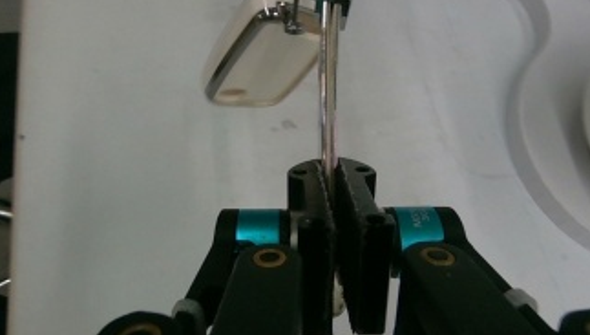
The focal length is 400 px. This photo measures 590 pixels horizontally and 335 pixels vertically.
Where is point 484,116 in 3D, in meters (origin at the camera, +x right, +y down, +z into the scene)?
(0.129, -0.035, 0.272)

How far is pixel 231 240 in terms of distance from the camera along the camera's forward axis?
0.074 metres

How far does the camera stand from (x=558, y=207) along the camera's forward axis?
0.241 metres

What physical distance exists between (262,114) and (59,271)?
146 mm

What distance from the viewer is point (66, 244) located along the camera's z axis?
21.3 centimetres

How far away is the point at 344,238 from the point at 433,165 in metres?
0.190

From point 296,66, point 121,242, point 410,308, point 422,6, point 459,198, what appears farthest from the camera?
point 422,6

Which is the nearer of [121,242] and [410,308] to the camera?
[410,308]

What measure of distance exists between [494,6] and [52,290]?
1.164 feet

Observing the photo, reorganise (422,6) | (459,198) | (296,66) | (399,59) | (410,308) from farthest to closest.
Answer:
(422,6) → (399,59) → (459,198) → (296,66) → (410,308)

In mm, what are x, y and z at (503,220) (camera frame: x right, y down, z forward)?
(128, 33, 245)

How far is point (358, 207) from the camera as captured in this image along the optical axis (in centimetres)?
7.6

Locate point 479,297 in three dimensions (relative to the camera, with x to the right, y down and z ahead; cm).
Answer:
(2.6, 1.9, 5.6)

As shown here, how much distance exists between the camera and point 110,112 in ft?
0.804

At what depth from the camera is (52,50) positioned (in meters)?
0.257

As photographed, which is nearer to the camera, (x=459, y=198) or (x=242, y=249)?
(x=242, y=249)

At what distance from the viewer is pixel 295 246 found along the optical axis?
74mm

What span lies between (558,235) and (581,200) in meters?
0.025

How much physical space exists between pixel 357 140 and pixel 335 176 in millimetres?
167

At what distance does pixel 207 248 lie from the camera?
0.724ft

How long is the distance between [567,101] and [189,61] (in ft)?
0.827

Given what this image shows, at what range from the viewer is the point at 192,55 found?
10.48 inches

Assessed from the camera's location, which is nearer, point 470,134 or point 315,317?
point 315,317
